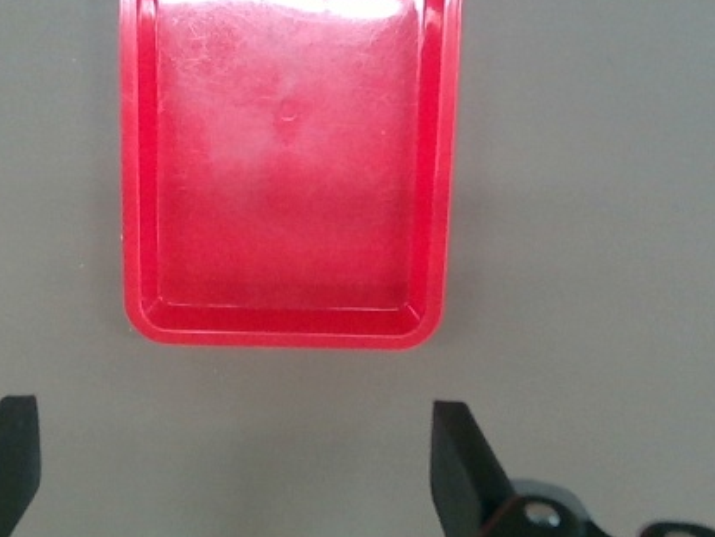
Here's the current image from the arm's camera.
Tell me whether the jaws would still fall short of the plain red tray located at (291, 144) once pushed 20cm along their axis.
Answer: yep
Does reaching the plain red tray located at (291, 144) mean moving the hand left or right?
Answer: right
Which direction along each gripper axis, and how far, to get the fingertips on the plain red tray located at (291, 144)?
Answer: 1.9cm right; 3.7cm up; 40.3cm forward
